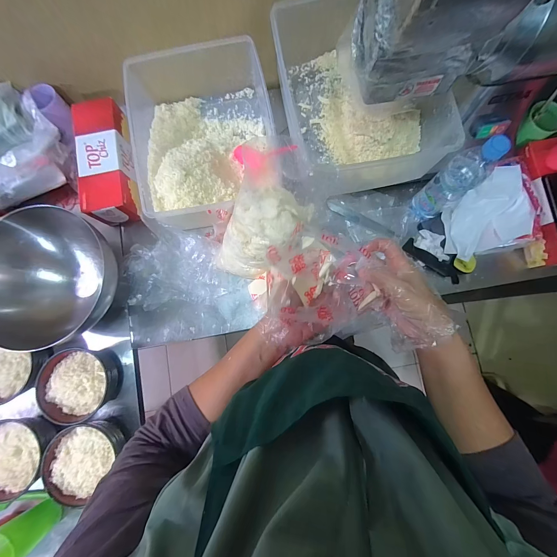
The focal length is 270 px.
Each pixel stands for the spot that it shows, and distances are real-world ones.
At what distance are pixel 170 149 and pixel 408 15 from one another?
19.06 inches

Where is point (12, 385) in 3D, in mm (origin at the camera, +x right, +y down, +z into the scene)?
(-544, 220, 543)

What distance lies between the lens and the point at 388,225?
0.605 m

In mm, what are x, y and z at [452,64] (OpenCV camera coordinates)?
(262, -322, 398)

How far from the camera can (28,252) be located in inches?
22.14

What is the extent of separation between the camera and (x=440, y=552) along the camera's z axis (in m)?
0.137

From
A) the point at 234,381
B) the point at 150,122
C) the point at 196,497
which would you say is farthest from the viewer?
the point at 150,122

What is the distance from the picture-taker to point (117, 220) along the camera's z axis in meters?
0.624

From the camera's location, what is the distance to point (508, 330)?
1286 mm

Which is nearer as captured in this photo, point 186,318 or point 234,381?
point 234,381

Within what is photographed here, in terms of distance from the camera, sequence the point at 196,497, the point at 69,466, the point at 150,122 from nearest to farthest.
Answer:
the point at 196,497 → the point at 69,466 → the point at 150,122

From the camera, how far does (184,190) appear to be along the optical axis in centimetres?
53.2

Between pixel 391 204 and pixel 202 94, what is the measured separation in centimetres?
55.6

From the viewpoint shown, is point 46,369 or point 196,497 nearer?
point 196,497

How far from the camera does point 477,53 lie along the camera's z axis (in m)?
0.380

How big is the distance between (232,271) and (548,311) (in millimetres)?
1558

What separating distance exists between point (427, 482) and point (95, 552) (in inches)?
9.31

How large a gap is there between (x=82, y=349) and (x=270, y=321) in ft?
1.578

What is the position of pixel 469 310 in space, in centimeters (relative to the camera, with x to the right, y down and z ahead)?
(93.7, 15.7, 130.1)

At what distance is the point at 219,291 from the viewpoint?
1.999 feet

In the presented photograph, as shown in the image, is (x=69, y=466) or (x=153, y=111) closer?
(x=69, y=466)

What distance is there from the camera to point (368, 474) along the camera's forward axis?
21.0cm

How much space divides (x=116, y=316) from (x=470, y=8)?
2.538 feet
